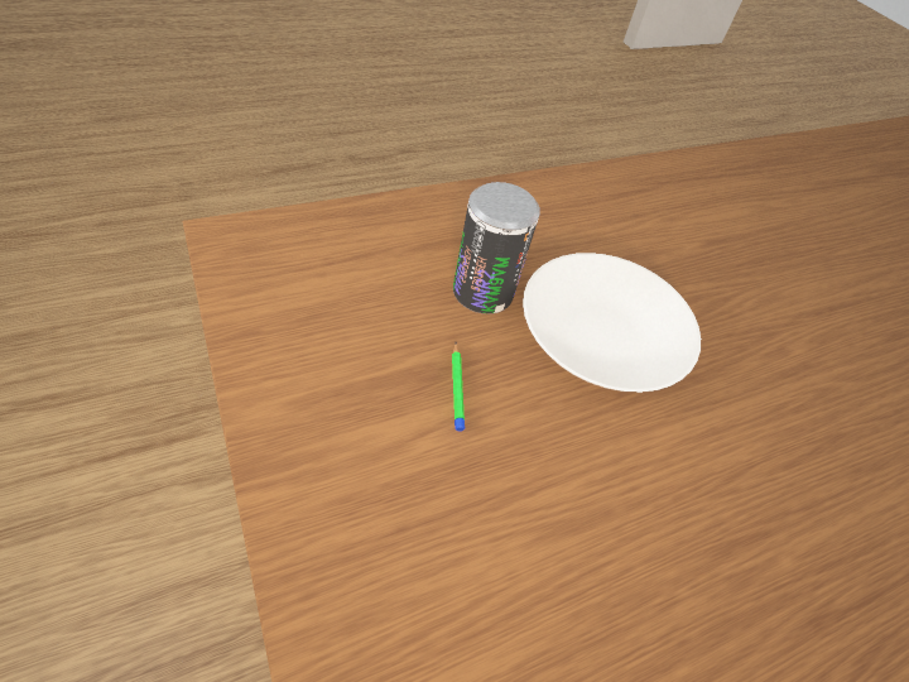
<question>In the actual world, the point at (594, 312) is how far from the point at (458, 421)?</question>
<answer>21 centimetres</answer>
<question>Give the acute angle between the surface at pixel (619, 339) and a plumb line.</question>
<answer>90 deg</answer>
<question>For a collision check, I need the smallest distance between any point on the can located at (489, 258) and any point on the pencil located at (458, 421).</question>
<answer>5 centimetres</answer>
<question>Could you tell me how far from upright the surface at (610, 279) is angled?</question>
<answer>52 deg</answer>
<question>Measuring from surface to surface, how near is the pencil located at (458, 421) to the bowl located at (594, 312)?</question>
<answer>7 centimetres</answer>
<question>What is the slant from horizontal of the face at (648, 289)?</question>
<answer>45 deg</answer>
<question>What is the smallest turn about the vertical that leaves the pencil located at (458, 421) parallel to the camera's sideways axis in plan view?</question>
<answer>88 deg</answer>
